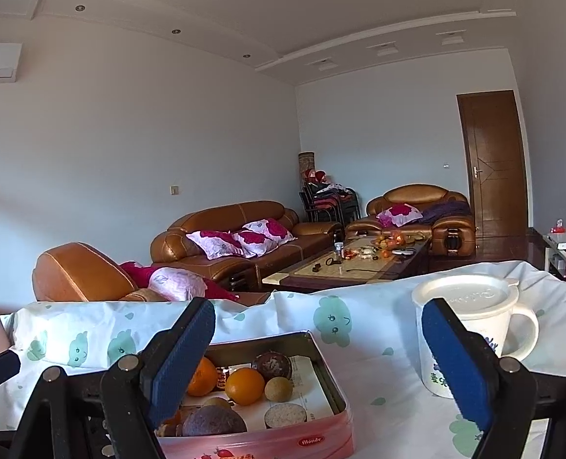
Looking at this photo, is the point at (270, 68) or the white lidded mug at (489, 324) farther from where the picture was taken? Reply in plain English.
The point at (270, 68) is the more distant one.
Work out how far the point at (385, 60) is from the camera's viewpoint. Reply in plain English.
Looks like 376 cm.
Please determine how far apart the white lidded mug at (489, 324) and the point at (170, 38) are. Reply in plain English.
Best guess: 367 cm.
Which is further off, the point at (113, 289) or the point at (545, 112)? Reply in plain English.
That would be the point at (545, 112).
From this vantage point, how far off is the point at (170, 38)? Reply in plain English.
272 cm from the camera.
